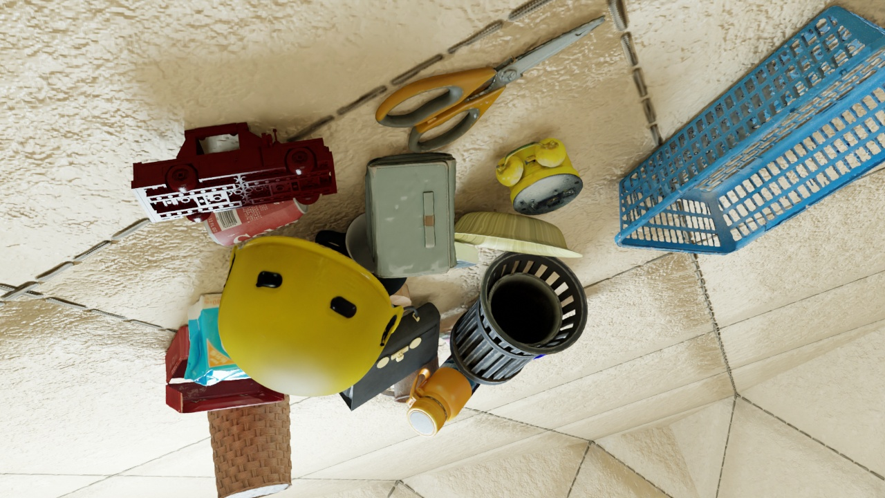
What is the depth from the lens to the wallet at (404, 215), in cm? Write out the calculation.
Opposite edges: (410, 153), (410, 277)
Actual size across the view ~ 13.3 cm
Size in pixels = 277 - 153 = 124 px
Focal length ~ 630 px
Depth = focal length * actual size / size in pixels = 630 * 13.3 / 124 = 67.6 cm
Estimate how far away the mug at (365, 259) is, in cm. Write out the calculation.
Opposite edges: (320, 230), (401, 289)
Actual size across the view ~ 12.2 cm
Size in pixels = sqrt((401 - 320)**2 + (289 - 230)**2) = 100 px
Depth = focal length * actual size / size in pixels = 630 * 12.2 / 100 = 76.9 cm
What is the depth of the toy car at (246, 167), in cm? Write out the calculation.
Opposite edges: (131, 181), (332, 156)
Actual size across the view ~ 18.5 cm
Size in pixels = sqrt((332 - 131)**2 + (181 - 156)**2) = 203 px
Depth = focal length * actual size / size in pixels = 630 * 18.5 / 203 = 57.4 cm
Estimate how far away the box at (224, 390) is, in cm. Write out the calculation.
Opposite edges: (179, 328), (283, 400)
Actual size across the view ~ 19.3 cm
Size in pixels = sqrt((283 - 179)**2 + (400 - 328)**2) = 126 px
Depth = focal length * actual size / size in pixels = 630 * 19.3 / 126 = 96.5 cm
